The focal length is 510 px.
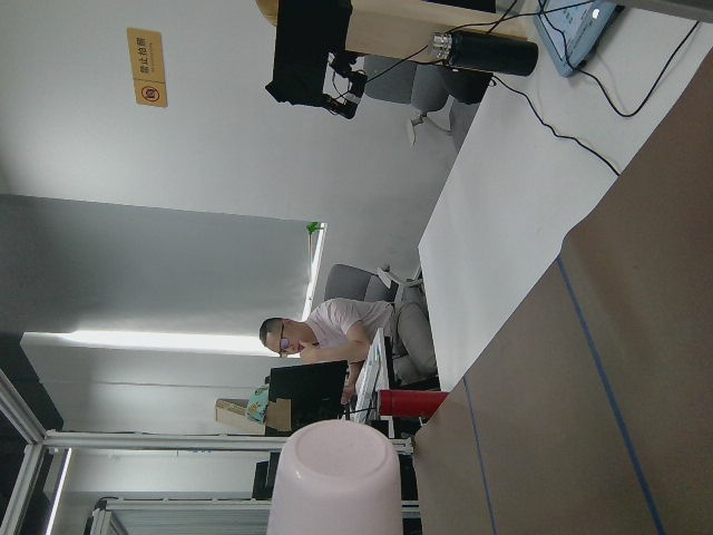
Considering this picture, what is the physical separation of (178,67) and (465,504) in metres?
2.351

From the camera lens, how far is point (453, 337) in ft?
4.635

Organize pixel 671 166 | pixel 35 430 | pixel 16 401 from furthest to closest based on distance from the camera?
1. pixel 35 430
2. pixel 16 401
3. pixel 671 166

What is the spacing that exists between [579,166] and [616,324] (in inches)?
14.86

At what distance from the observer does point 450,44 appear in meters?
1.060

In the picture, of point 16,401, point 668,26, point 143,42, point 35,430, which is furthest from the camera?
point 143,42

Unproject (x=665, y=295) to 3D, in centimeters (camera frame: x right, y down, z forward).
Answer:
(33.5, 3.3, 56.0)

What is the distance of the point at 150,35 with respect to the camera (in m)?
2.395

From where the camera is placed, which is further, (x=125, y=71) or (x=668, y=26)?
(x=125, y=71)

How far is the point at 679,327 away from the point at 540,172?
22.07 inches

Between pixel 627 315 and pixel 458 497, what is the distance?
0.620 m

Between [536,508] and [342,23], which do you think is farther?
[342,23]

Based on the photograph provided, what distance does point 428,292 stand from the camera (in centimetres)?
165.3

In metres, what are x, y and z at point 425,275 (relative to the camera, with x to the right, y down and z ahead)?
(0.222, 0.033, 1.704)

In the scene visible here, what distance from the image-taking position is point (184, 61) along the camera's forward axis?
2.506 meters

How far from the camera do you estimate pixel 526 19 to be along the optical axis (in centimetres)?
112.2

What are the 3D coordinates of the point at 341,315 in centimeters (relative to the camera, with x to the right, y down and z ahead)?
(-8.2, 25.0, 256.7)

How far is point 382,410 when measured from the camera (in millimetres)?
1274

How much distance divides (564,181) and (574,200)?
2.10 inches

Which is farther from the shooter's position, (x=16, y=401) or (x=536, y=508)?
(x=16, y=401)

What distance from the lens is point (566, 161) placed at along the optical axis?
952 millimetres

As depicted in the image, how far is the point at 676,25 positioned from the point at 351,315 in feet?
6.584

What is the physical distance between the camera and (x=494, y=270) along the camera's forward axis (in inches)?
47.55
